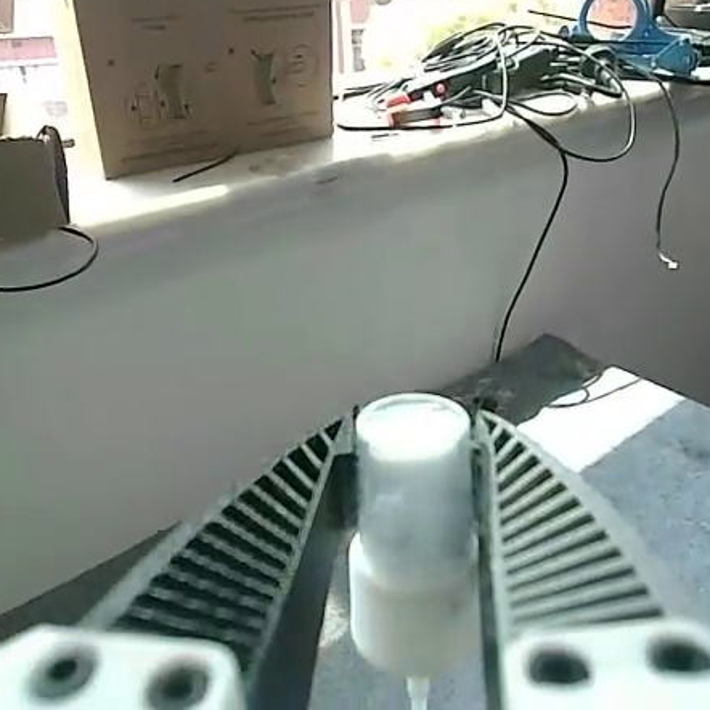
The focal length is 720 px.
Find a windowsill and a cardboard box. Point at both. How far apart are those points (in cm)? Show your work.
Windowsill: at (251, 183), depth ≈ 47.1 cm
Cardboard box: at (193, 44), depth ≈ 47.5 cm
Difference across the image ≈ 9.9 cm
Depth difference = 47.5 − 47.1 = 0.4 cm
Total distance = √(difference across the image² + depth difference²) = √(9.9² + 0.4²) = 9.9 cm
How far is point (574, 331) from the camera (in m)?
0.863
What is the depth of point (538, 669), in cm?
7.4
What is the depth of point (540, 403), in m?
0.700
